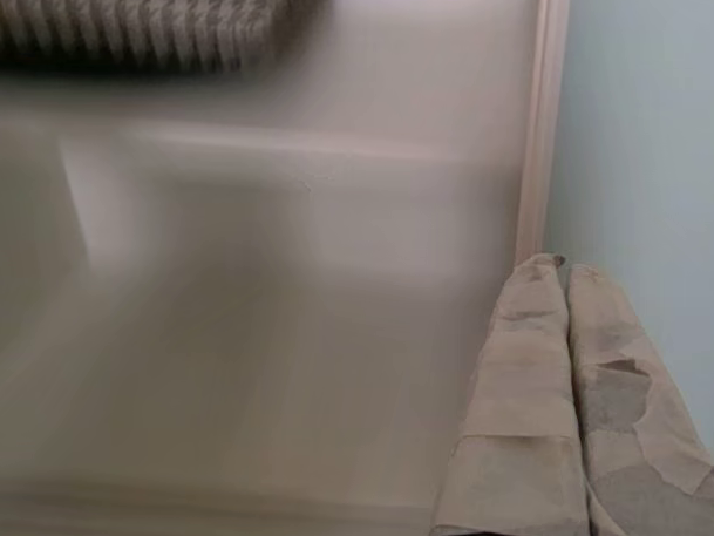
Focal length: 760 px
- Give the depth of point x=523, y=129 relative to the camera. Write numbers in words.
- fifty centimetres
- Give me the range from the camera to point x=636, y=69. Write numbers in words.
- forty-eight centimetres
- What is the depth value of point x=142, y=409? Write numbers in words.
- ninety-nine centimetres
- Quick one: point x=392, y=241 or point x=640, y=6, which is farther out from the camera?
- point x=392, y=241
